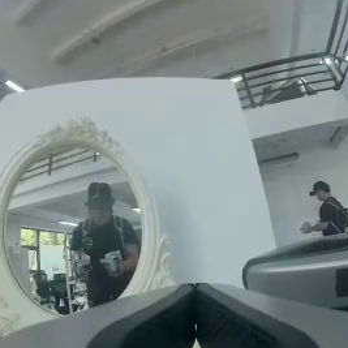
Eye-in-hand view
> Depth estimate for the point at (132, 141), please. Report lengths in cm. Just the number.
116.3
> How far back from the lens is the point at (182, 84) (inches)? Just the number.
46.0
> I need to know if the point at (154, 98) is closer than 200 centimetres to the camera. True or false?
true
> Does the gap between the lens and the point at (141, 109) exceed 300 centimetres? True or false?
false
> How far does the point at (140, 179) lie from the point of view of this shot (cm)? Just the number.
73.4
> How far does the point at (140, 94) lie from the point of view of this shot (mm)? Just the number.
1241
